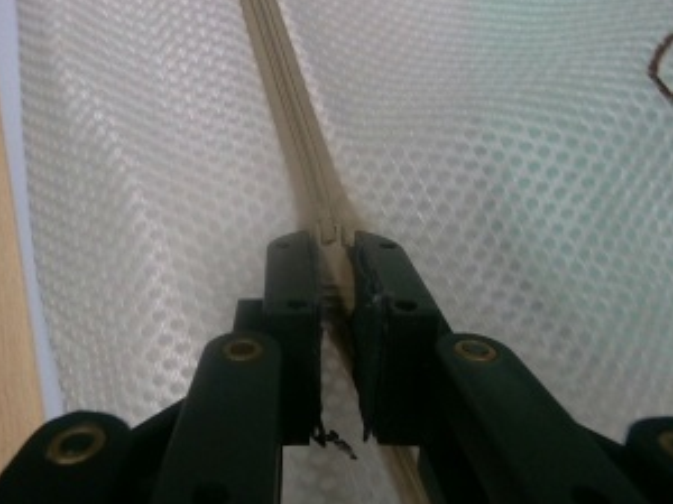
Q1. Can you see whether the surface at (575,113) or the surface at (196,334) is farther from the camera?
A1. the surface at (575,113)

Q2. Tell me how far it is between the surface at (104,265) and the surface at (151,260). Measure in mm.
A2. 22 mm

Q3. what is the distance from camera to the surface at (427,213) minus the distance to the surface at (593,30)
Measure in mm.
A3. -37 mm

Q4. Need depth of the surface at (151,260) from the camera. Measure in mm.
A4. 112 mm

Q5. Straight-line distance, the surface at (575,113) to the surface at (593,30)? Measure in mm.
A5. 30 mm

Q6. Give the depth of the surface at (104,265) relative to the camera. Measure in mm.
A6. 125 mm

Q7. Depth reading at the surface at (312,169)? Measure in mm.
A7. 116 mm

